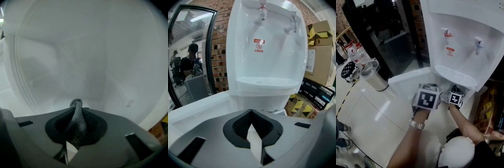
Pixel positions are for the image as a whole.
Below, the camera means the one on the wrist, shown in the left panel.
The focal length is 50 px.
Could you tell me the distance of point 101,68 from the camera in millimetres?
162

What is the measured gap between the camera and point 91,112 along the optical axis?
0.258 feet

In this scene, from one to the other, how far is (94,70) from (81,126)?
0.16m

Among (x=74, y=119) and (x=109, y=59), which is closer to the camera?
(x=74, y=119)

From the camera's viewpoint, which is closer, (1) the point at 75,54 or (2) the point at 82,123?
(2) the point at 82,123

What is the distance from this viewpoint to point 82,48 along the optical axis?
14.8cm

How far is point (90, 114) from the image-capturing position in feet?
0.24

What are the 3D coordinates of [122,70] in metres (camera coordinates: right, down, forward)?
(0.136, -0.047, 0.153)

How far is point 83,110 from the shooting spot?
8.9 centimetres

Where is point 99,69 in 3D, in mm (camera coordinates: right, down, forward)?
(53, -48, 164)

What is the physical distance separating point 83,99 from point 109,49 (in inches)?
8.26

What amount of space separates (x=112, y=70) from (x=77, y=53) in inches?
5.22

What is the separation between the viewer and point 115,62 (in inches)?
5.92

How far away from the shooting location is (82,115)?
0.09 m

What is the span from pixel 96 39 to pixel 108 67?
0.10m

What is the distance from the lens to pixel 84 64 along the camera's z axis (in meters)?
0.17
